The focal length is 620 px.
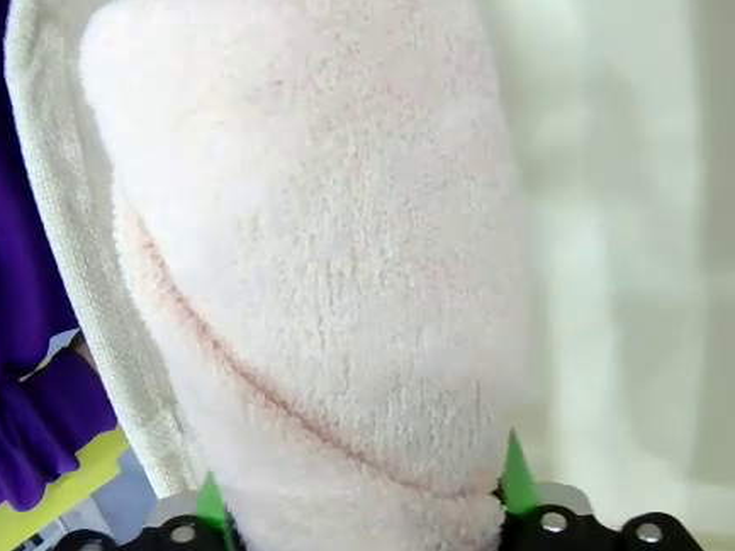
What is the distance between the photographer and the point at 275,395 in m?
0.091

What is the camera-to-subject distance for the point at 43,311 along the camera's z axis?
38.6cm

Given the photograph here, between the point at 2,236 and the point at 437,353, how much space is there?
35.5 centimetres

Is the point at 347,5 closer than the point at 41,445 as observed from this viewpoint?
Yes

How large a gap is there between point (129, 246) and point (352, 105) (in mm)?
40

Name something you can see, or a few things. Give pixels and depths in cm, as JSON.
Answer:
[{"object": "pink towel", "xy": [318, 216], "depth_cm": 8.2}, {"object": "basket wall", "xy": [73, 283], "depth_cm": 15.9}]

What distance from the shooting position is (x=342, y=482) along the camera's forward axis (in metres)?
0.097

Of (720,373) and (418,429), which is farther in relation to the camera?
(720,373)

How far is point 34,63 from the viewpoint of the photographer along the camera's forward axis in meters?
0.136

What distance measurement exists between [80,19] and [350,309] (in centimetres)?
11.0

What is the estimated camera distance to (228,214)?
3.20 inches

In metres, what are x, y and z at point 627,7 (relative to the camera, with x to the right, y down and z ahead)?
(0.084, -0.086, 0.173)

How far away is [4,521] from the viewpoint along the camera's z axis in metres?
1.211

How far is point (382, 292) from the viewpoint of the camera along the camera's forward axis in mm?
87

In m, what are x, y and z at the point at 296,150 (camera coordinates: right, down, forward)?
(-0.009, -0.016, 0.079)

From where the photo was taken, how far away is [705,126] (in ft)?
0.576

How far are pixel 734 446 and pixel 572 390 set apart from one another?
7.5 centimetres

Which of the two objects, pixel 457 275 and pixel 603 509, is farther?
pixel 603 509
